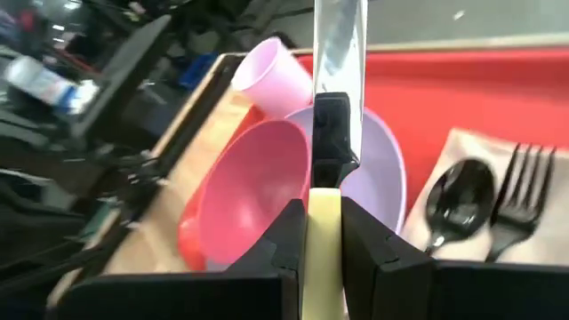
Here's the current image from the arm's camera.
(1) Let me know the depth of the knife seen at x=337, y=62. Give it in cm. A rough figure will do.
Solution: Roughly 11 cm.
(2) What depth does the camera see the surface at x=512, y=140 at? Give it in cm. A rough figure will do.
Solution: Roughly 23 cm.
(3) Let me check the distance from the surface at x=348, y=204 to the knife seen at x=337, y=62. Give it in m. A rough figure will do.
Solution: Roughly 0.05 m.
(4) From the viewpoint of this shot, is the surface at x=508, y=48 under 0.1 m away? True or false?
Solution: False.
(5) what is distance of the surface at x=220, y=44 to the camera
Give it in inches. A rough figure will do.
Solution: Roughly 128 in.
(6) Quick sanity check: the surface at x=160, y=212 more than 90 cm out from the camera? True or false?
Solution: False.
